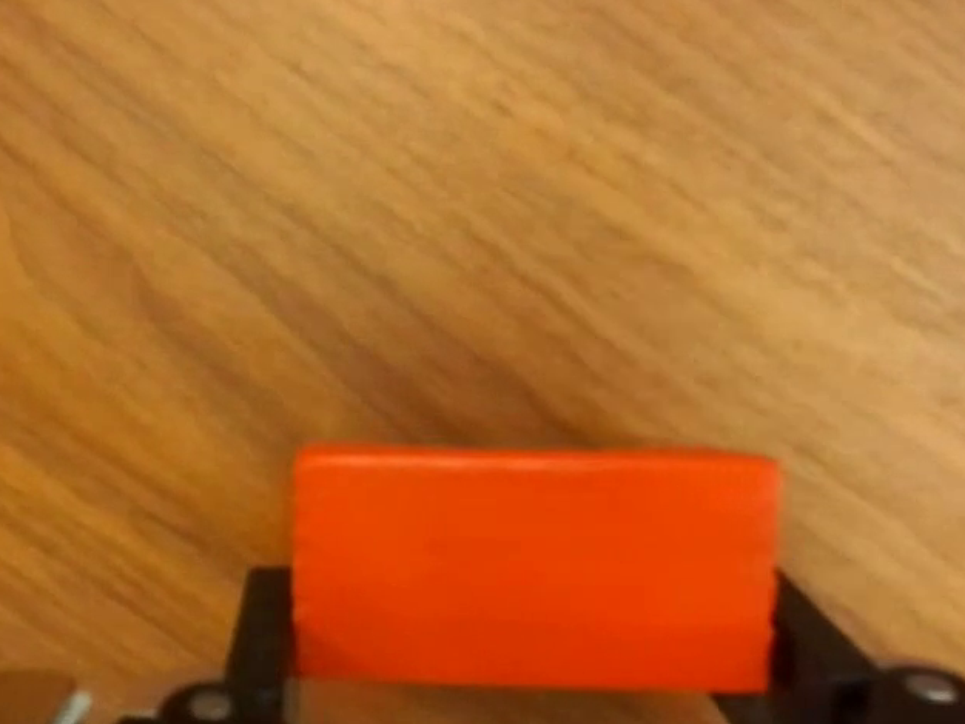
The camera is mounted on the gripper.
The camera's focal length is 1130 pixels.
Next: overall length of the orange bridge-shaped block.
=> About 0.062 m, I think.
The orange bridge-shaped block width?
=> Somewhere near 0.031 m.
